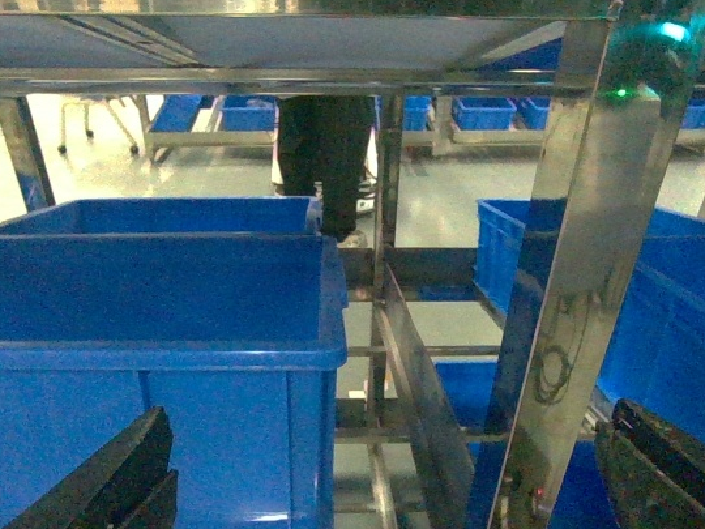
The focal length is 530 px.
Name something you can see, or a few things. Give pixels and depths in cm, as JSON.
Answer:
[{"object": "shelf post", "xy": [568, 256], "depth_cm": 22.9}]

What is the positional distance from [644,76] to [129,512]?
209 mm

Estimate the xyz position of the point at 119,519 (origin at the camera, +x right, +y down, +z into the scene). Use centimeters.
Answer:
(-3.5, 3.9, 7.8)

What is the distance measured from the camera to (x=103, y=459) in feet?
0.26

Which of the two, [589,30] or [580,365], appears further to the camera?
[580,365]

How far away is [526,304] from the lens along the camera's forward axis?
256 mm

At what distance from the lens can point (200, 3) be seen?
0.18 m

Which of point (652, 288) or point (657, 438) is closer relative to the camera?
point (657, 438)

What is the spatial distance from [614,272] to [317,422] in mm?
234

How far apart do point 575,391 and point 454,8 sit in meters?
0.19

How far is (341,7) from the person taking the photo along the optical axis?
0.18 metres

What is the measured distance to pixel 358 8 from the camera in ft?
0.59

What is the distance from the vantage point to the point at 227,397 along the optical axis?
1.194ft

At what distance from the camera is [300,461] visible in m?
0.40

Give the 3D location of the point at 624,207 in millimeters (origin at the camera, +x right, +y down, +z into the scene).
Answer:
(110, -23, 218)

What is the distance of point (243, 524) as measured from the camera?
1.326 ft

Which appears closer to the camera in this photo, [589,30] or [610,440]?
[610,440]

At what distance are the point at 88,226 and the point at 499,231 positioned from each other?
732mm
